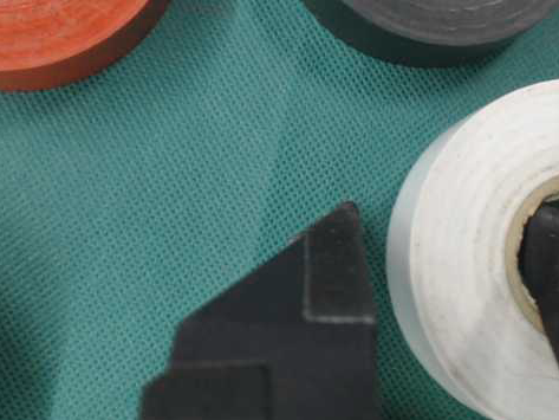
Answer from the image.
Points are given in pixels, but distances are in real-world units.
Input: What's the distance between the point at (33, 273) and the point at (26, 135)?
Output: 3.0 centimeters
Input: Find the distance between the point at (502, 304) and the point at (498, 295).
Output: 0.2 centimeters
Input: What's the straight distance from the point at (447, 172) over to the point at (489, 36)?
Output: 3.0 centimeters
